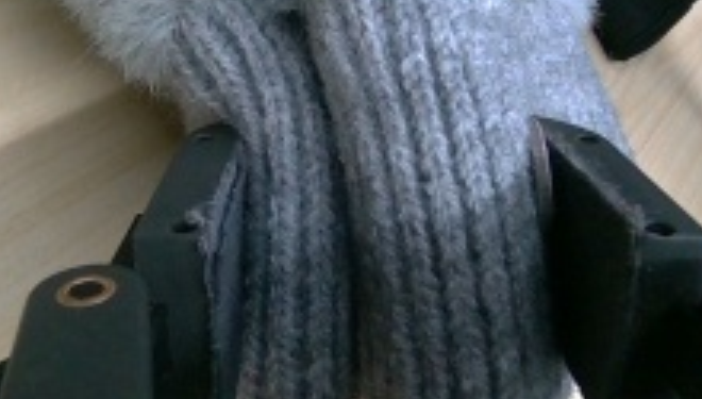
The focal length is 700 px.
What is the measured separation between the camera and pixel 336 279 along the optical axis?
91 mm

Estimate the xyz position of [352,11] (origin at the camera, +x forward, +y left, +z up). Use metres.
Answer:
(0.090, 0.000, 0.025)

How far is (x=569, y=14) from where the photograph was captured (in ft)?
0.39

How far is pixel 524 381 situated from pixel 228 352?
3.7 cm

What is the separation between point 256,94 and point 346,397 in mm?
42

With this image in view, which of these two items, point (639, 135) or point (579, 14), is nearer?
point (579, 14)

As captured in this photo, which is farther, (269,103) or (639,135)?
(639,135)

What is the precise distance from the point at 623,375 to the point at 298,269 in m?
0.04

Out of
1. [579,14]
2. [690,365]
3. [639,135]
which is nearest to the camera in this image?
[690,365]

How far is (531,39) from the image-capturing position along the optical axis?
0.10m

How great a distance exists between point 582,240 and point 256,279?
40mm

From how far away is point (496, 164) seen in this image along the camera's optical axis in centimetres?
8.8

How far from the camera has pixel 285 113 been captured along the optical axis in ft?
0.30

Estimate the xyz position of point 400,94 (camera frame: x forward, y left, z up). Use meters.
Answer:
(0.088, -0.006, 0.014)

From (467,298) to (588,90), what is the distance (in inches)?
1.90

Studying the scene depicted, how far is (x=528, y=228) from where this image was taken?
8.9 centimetres

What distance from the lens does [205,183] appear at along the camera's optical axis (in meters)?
0.08

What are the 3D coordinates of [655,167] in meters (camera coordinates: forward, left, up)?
(0.256, -0.111, 0.012)

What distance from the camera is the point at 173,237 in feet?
0.24

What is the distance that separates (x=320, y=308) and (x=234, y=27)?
0.04 meters

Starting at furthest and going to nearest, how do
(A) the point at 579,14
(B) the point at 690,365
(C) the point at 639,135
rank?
(C) the point at 639,135
(A) the point at 579,14
(B) the point at 690,365

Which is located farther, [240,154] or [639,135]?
[639,135]

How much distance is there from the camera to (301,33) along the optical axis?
0.10 m
